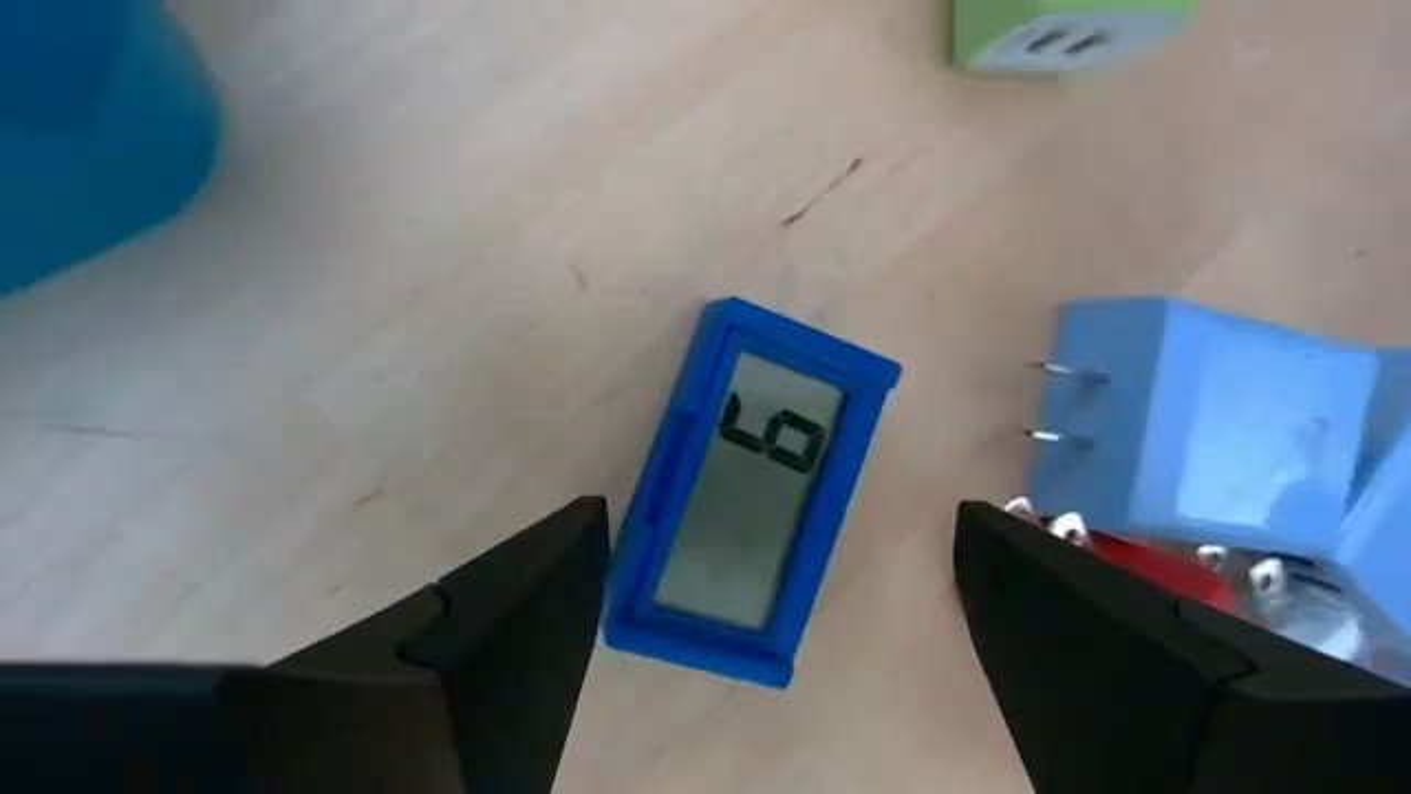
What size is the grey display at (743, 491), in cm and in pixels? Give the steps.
Physical size: about 6.3 cm
Endpoints: (682, 664), (803, 325)
Apparent size = sqrt((803 - 682)^2 + (664 - 325)^2) = 360 px
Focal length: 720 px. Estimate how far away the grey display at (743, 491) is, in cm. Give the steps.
Distance = focal length * physical size / apparent size = 720 * 6.3 / 360 = 12.6 cm
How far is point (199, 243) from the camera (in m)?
0.109
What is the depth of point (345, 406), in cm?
11.7
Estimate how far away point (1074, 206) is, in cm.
15.3
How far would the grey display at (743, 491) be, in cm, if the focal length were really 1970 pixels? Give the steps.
Distance = focal length * physical size / apparent size = 1970 * 6.3 / 360 = 34.5 cm
